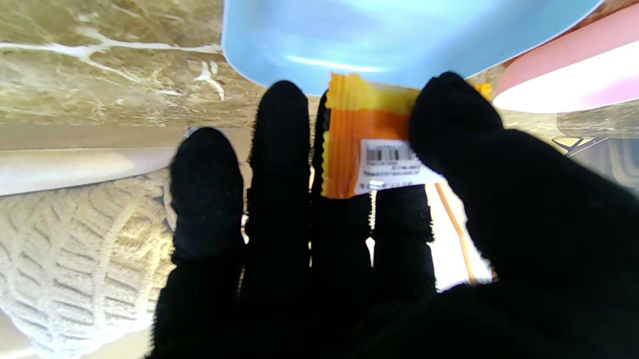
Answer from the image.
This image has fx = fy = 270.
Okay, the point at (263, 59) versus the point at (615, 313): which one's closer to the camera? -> the point at (615, 313)
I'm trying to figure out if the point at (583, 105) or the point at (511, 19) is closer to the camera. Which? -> the point at (511, 19)
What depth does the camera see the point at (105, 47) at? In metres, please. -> 0.158 m
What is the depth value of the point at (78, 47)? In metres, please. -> 0.156 m
